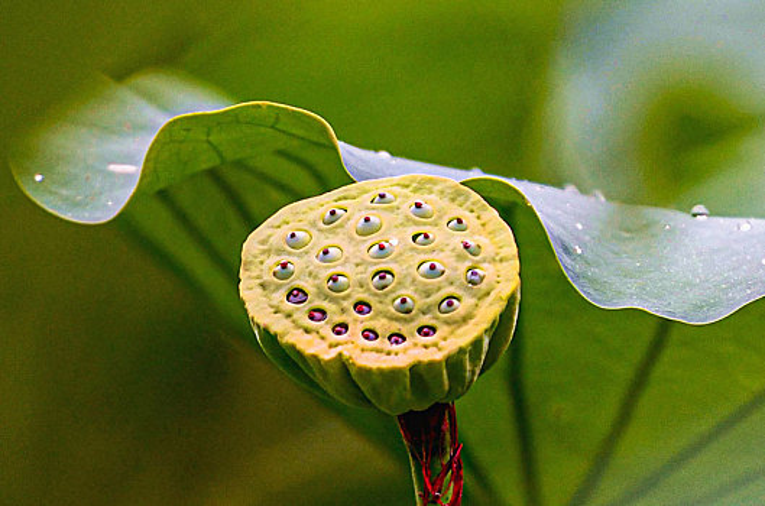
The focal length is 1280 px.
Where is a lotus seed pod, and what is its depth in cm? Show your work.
Location: (385, 291)
Edge pixels: (243, 294), (518, 288)
Size in the image = sqrt((518 - 243)^2 + (294 - 288)^2) = 275 px
True size: about 9.5 cm
Depth = focal length * true size / size in the image = 1280 * 9.5 / 275 = 44.2 cm
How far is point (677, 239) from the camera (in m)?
0.570
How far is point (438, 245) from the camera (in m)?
0.450
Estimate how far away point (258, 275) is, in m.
0.454
